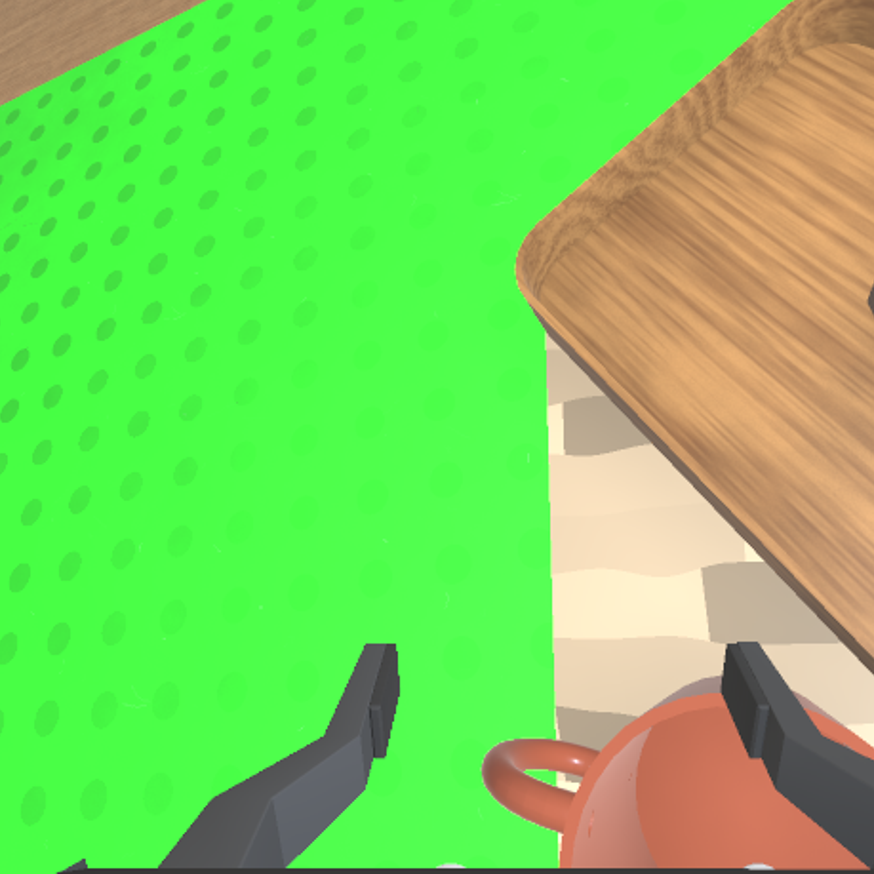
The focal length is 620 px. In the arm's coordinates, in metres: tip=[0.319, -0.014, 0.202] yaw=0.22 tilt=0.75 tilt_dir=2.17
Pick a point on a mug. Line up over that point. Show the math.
Mug: at (669, 793)
Spot straight below the gripper: (645, 657)
Error right in the image ≈ 0.006 m
Error up in the image ≈ -0.045 m
Image right, in the arm's axes = (cos(yaw), sin(yaw)) = (cos(0.22), sin(0.22)) = (0.976, 0.218)
Image up, in the arm's axes = (-sin(yaw), cos(yaw)) = (-0.218, 0.976)
Move = error right × image right + error up × image up = 0.006 × (0.976, 0.218) + (-0.045) × (-0.218, 0.976) = (0.016, -0.043) m
Goal = tip + move = (0.319, -0.014) + (0.016, -0.043) = (0.335, -0.057) m
Distance to move = √(0.016² + (-0.043)²) = 0.046 m
Lined up before moving (within 0.02 m)? 0.046 ≥ 0.02, so no
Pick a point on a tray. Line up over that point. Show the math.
Tray: at (817, 398)
Spot straight below the gripper: (645, 657)
Error right in the image ≈ 0.079 m
Error up in the image ≈ 0.101 m
Image right, in the arm's axes = (cos(yaw), sin(yaw)) = (cos(0.22), sin(0.22)) = (0.976, 0.218)
Image up, in the arm's axes = (-sin(yaw), cos(yaw)) = (-0.218, 0.976)
Move = error right × image right + error up × image up = 0.079 × (0.976, 0.218) + 0.101 × (-0.218, 0.976) = (0.055, 0.116) m
Goal = tip + move = (0.319, -0.014) + (0.055, 0.116) = (0.374, 0.102) m
Distance to move = √(0.055² + 0.116²) = 0.128 m
Lined up before moving (within 0.02 m)? 0.128 ≥ 0.02, so no
